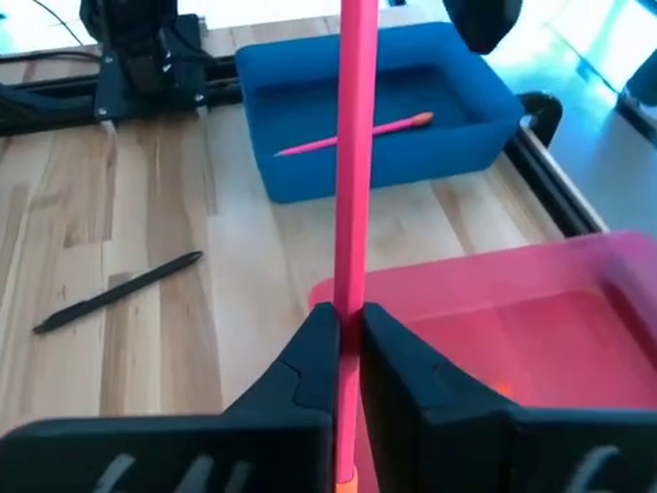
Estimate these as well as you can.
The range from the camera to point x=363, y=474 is 291 mm.
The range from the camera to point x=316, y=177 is 413 mm.
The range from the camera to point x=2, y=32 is 637 mm.
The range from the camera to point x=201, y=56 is 536 mm.
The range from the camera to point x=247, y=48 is 479 mm.
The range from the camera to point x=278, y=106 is 521 mm.
